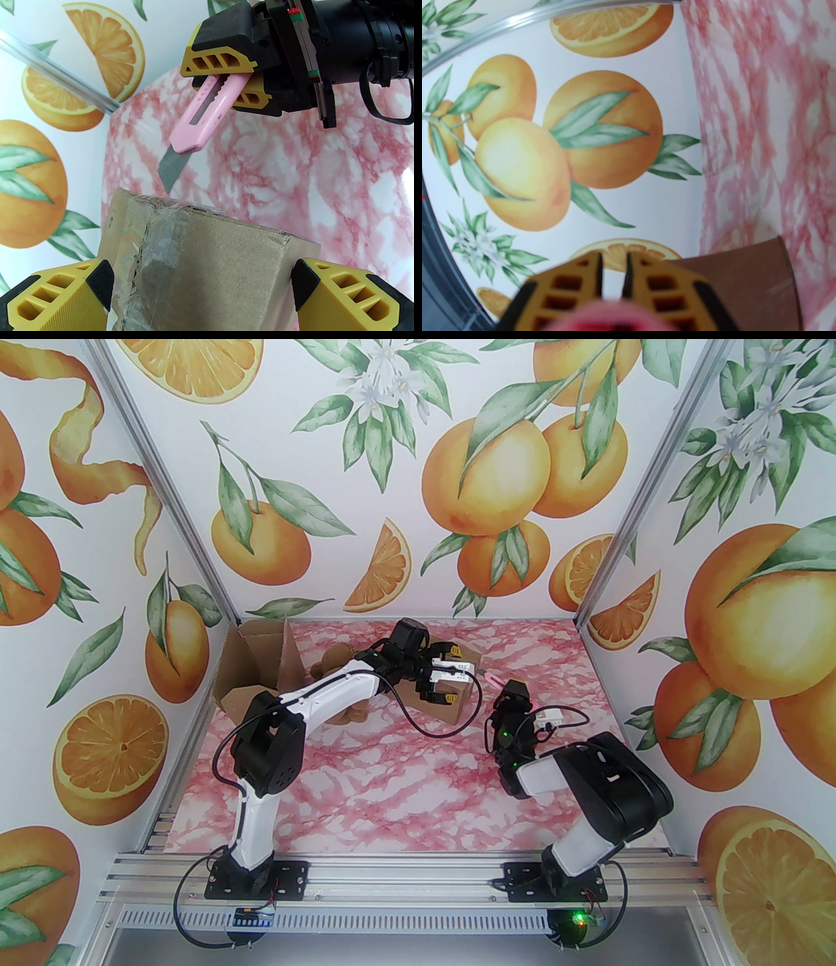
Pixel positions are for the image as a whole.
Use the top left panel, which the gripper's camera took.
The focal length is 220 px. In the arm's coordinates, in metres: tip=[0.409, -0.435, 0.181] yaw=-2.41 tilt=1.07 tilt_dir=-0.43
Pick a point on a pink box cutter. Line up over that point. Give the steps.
Pink box cutter: pixel (207, 109)
Spot straight below the gripper: (281, 261)
Gap right in the picture ≈ 0.014 m, after correcting for the viewing angle (in raw pixels, the point is left of the landing spot)
Gap up in the picture ≈ 0.080 m
Picture right, in the arm's axes = (cos(yaw), sin(yaw)) = (cos(-2.41), sin(-2.41)) = (-0.744, -0.668)
Picture up, in the arm's axes = (-sin(yaw), cos(yaw)) = (0.668, -0.744)
Move = gap right * picture right + gap up * picture up = 0.014 * (-0.744, -0.668) + 0.080 * (0.668, -0.744) = (0.043, -0.069) m
Target = tip + move = (0.409, -0.435) + (0.043, -0.069) = (0.452, -0.504) m
Length of the move = sqrt(0.043^2 + (-0.069)^2) = 0.081 m
Already lined up (within 0.02 m)? 0.081 >= 0.02, so no
